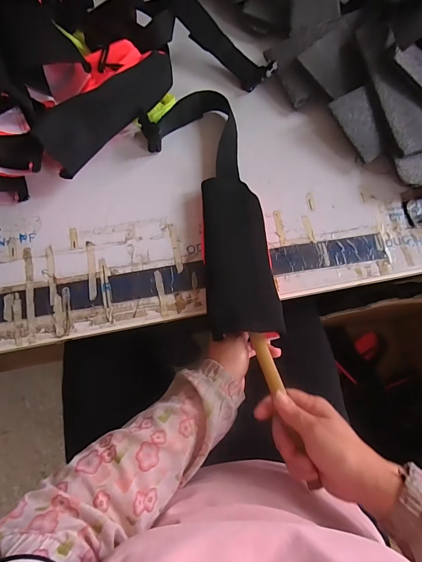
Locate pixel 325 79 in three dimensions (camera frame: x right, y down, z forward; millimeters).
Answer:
(174, -307, 519)

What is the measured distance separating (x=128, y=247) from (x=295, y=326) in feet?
0.969

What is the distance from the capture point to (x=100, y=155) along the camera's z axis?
19.86 inches

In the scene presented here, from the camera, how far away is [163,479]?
0.338 meters

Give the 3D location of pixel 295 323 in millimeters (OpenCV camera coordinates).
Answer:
(140, 71, 564)

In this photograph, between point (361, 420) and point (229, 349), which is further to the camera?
point (361, 420)

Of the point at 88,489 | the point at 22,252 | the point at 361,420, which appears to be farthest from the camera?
the point at 361,420

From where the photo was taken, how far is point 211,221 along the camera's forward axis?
0.459 metres

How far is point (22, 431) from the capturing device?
1137 millimetres

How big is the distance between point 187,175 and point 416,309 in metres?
0.899

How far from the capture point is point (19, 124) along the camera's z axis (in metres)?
0.446

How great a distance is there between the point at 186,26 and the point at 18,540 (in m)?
0.667

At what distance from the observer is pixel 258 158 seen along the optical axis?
0.520 meters

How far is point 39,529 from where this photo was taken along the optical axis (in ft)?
0.884

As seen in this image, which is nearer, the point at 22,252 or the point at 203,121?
the point at 22,252

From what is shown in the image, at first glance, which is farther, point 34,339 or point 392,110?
point 392,110

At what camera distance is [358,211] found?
19.91 inches

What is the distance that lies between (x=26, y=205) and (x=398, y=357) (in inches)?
44.27

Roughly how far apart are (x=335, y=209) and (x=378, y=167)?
0.332 ft

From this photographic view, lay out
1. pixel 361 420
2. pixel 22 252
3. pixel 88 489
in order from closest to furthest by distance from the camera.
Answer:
pixel 88 489, pixel 22 252, pixel 361 420

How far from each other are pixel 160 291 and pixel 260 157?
0.257 metres

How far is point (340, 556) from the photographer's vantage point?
0.226m

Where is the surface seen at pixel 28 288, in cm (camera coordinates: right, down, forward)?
(-24.3, 1.0, 45.0)
